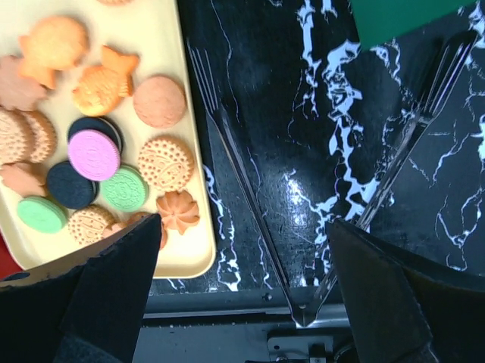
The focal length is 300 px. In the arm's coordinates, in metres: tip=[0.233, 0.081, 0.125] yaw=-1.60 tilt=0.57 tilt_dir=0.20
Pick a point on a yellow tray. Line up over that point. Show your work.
Yellow tray: at (144, 26)
Going straight down, the gripper lands at: (262, 166)
Gap right in the picture ~ -0.090 m
Gap up in the picture ~ 0.111 m
Picture right, in the arm's axes = (cos(yaw), sin(yaw)) = (cos(-1.60), sin(-1.60)) = (-0.029, -1.000)
Picture up, in the arm's axes = (-sin(yaw), cos(yaw)) = (1.000, -0.029)
Move = gap right * picture right + gap up * picture up = -0.090 * (-0.029, -1.000) + 0.111 * (1.000, -0.029) = (0.114, 0.087) m
New position = tip + move = (0.233, 0.081) + (0.114, 0.087) = (0.347, 0.168) m
Length of the move = sqrt(0.114**2 + 0.087**2) = 0.143 m
Lined up before the move (within 0.02 m)? 0.143 >= 0.02, so no
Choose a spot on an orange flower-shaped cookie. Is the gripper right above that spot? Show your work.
Orange flower-shaped cookie: at (177, 208)
Going straight down, the gripper lands at: (262, 166)
Gap right in the picture ~ -0.074 m
Gap up in the picture ~ -0.037 m
Picture right, in the arm's axes = (cos(yaw), sin(yaw)) = (cos(-1.60), sin(-1.60)) = (-0.029, -1.000)
Picture up, in the arm's axes = (-sin(yaw), cos(yaw)) = (1.000, -0.029)
Move = gap right * picture right + gap up * picture up = -0.074 * (-0.029, -1.000) + (-0.037) * (1.000, -0.029) = (-0.035, 0.075) m
New position = tip + move = (0.233, 0.081) + (-0.035, 0.075) = (0.198, 0.156) m
Length of the move = sqrt((-0.035)**2 + 0.075**2) = 0.083 m
Lined up (within 0.02 m)? 0.083 >= 0.02, so no
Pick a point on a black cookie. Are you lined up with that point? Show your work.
Black cookie: at (70, 188)
Going straight down, the gripper lands at: (262, 166)
Gap right in the picture ~ -0.174 m
Gap up in the picture ~ -0.020 m
Picture right, in the arm's axes = (cos(yaw), sin(yaw)) = (cos(-1.60), sin(-1.60)) = (-0.029, -1.000)
Picture up, in the arm's axes = (-sin(yaw), cos(yaw)) = (1.000, -0.029)
Move = gap right * picture right + gap up * picture up = -0.174 * (-0.029, -1.000) + (-0.020) * (1.000, -0.029) = (-0.015, 0.175) m
New position = tip + move = (0.233, 0.081) + (-0.015, 0.175) = (0.218, 0.256) m
Length of the move = sqrt((-0.015)**2 + 0.175**2) = 0.176 m
Lined up (within 0.02 m)? 0.176 >= 0.02, so no
